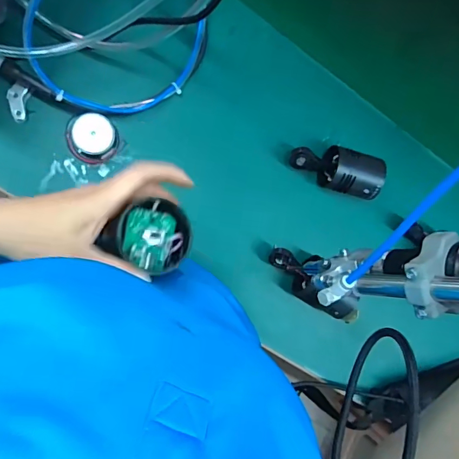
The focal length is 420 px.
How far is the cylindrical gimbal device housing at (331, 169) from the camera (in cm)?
52.1
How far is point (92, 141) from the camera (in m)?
0.446
